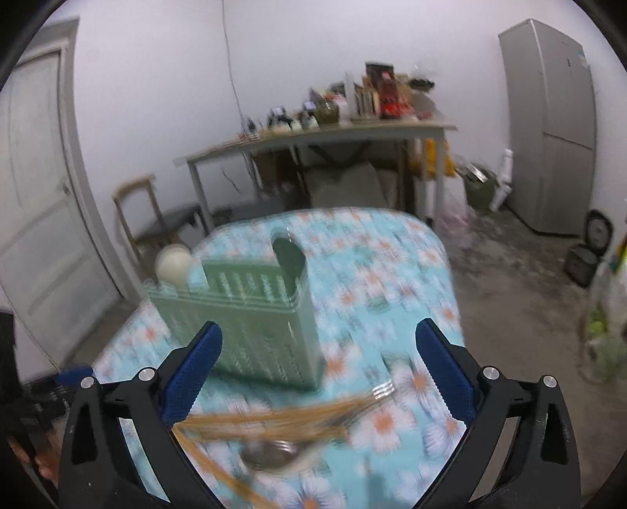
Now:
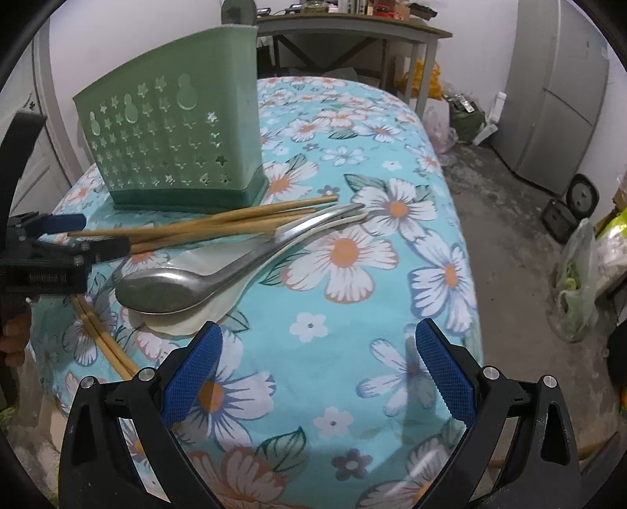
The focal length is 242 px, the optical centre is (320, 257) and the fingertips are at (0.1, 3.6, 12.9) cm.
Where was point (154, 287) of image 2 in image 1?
[265, 451]
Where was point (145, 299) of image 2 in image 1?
[260, 458]
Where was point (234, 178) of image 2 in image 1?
[307, 377]
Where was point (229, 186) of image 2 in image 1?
[303, 383]
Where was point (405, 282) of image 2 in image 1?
[420, 435]
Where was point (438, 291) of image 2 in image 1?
[439, 435]
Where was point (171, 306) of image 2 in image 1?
[278, 461]
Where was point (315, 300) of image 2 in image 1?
[367, 452]
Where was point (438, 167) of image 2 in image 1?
[455, 318]
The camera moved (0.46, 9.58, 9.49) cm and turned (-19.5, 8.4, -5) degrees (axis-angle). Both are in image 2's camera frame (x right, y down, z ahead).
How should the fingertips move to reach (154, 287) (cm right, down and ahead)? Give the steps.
Match in image 1: (265, 451)
Lens distortion: too large to triangulate
Depth by eye: about 11.3 cm
Right of the camera: about -9.4 cm
Down from the camera: about 1.7 cm
Offset = (right, down, depth) - fingertips = (-9.4, 1.7, 11.3) - (0.1, 3.6, 12.9) = (-9.5, -1.9, -1.6) cm
If I closed now, would that point be between the fingertips? no
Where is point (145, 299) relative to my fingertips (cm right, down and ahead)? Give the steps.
Match in image 1: (260, 458)
Lens distortion: too large to triangulate
Depth by eye: about 11.0 cm
Right of the camera: about -10.0 cm
Down from the camera: about 2.4 cm
Offset = (right, down, depth) - fingertips = (-10.0, 2.4, 11.0) - (0.1, 3.6, 12.9) = (-10.1, -1.2, -1.9) cm
If I closed now, would that point be between the fingertips? no
